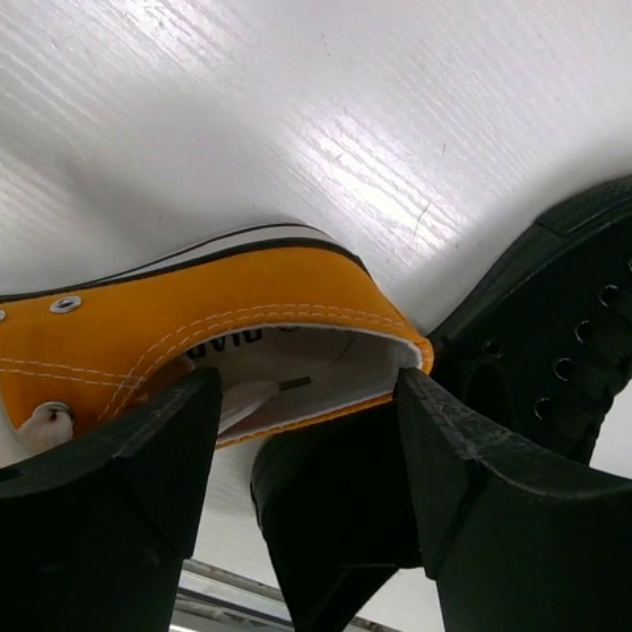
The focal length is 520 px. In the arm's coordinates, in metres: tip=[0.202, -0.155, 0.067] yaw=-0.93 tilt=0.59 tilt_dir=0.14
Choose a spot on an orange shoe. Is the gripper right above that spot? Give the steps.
Orange shoe: pixel (273, 306)
Where the gripper would land: (280, 335)
Error right in the picture ≈ -0.009 m
Error up in the picture ≈ 0.023 m
Picture right, in the arm's axes = (cos(yaw), sin(yaw)) = (cos(-0.93), sin(-0.93)) = (0.598, -0.802)
Picture up, in the arm's axes = (-sin(yaw), cos(yaw)) = (0.802, 0.598)
Move = error right × picture right + error up × picture up = -0.009 × (0.598, -0.802) + 0.023 × (0.802, 0.598) = (0.013, 0.021) m
New position = tip + move = (0.202, -0.155) + (0.013, 0.021) = (0.215, -0.134) m
Distance to move = √(0.013² + 0.021²) = 0.025 m
Lined up (within 0.02 m)? 0.025 ≥ 0.02, so no
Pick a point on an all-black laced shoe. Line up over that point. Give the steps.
All-black laced shoe: pixel (623, 269)
Where the gripper would land: (280, 335)
Error right in the picture ≈ 0.126 m
Error up in the picture ≈ 0.017 m
Picture right, in the arm's axes = (cos(yaw), sin(yaw)) = (cos(-0.93), sin(-0.93)) = (0.598, -0.802)
Picture up, in the arm's axes = (-sin(yaw), cos(yaw)) = (0.802, 0.598)
Move = error right × picture right + error up × picture up = 0.126 × (0.598, -0.802) + 0.017 × (0.802, 0.598) = (0.089, -0.091) m
New position = tip + move = (0.202, -0.155) + (0.089, -0.091) = (0.291, -0.246) m
Distance to move = √(0.089² + (-0.091)²) = 0.127 m
Lined up already (within 0.02 m)? 0.127 ≥ 0.02, so no
